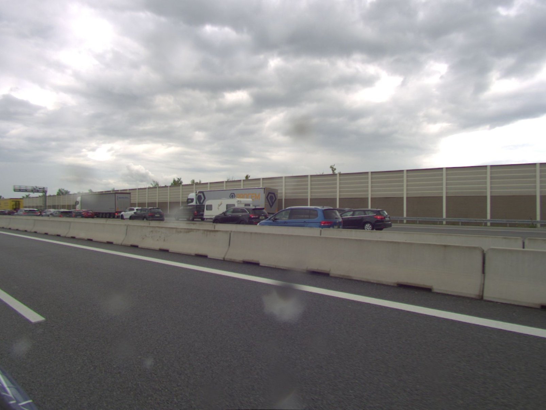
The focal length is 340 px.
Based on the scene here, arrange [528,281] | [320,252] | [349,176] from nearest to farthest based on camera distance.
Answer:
1. [528,281]
2. [320,252]
3. [349,176]

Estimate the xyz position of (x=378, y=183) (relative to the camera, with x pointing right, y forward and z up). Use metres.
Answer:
(12.50, 40.73, 2.51)

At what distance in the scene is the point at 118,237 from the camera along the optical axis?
13528 millimetres

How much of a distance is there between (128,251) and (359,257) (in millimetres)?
8294

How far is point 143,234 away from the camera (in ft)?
40.6

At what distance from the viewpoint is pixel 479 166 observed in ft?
116

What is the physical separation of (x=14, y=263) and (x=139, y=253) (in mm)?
3467

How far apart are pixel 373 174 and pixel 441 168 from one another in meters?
7.25

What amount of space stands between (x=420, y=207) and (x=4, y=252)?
1453 inches

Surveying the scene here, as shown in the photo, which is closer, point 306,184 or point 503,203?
point 503,203

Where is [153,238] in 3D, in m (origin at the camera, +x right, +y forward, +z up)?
(-4.18, 11.86, -1.16)

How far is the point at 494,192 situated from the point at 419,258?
115 ft

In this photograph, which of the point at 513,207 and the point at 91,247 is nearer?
the point at 91,247

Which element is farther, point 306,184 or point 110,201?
point 110,201

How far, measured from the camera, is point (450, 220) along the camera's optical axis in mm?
35426

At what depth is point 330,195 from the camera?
143 ft

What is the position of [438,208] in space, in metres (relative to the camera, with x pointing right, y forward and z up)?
(17.90, 37.21, -0.38)

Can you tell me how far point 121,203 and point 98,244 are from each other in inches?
1661

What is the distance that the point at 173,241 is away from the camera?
36.3ft

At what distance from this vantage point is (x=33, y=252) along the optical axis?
11699mm

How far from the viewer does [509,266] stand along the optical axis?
523cm

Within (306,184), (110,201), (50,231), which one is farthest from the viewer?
(110,201)

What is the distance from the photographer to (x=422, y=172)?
38.3 metres
